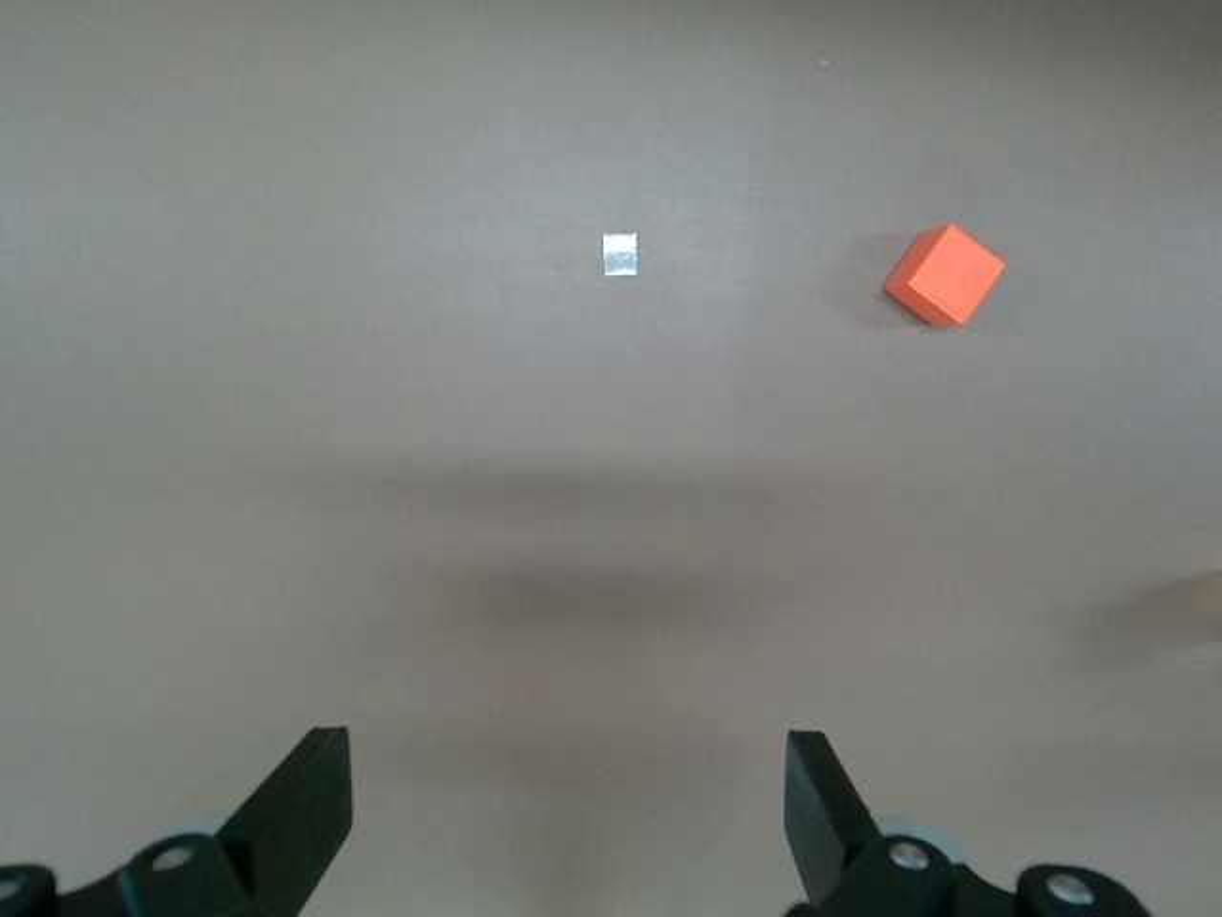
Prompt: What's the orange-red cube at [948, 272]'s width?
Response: 2.3 inches

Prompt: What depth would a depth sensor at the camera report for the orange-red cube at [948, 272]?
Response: 19.7 inches

